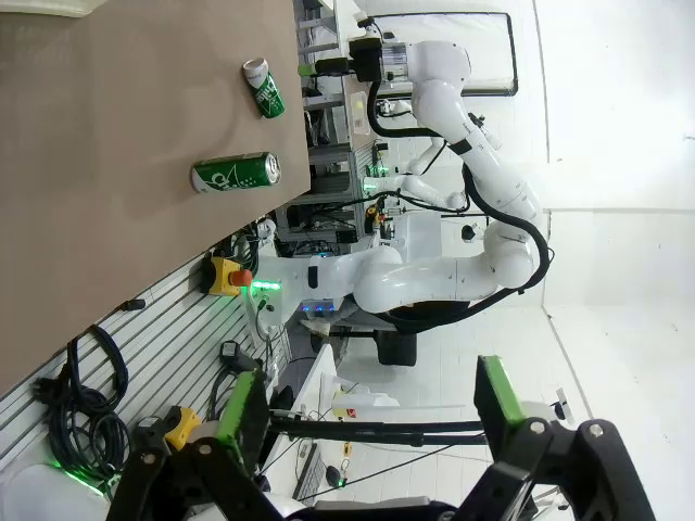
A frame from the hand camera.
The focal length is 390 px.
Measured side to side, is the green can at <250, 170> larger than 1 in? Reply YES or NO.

YES

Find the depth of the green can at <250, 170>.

In this image, the depth of the green can at <250, 170> is roughly 0.545 m.

